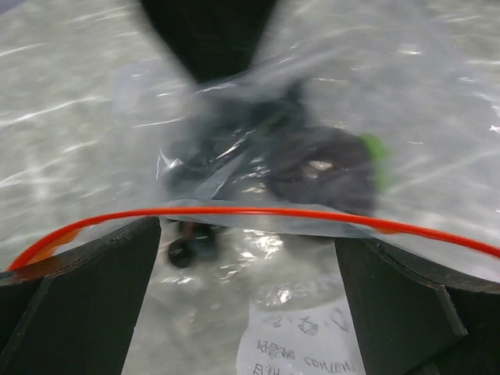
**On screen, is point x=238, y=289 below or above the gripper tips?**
Below

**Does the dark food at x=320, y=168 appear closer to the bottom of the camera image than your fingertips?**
No

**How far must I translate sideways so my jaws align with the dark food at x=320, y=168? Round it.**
Right by 0.05 m

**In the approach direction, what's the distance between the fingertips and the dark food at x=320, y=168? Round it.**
~0.07 m

